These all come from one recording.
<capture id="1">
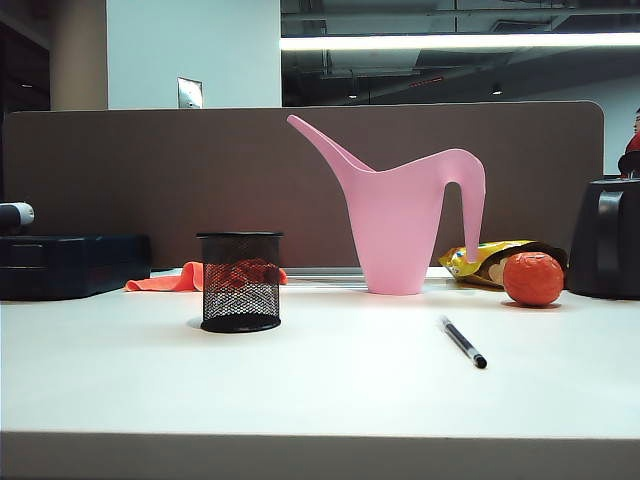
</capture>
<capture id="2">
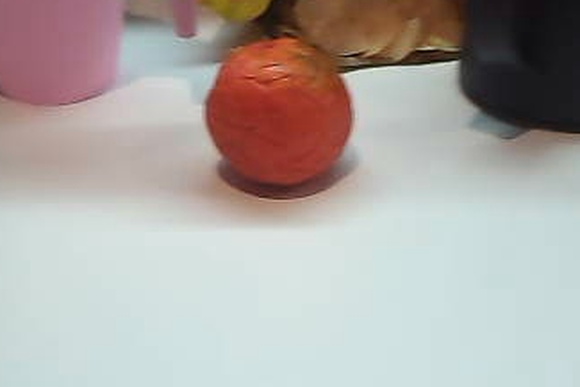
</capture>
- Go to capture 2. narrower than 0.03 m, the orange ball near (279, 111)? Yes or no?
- No
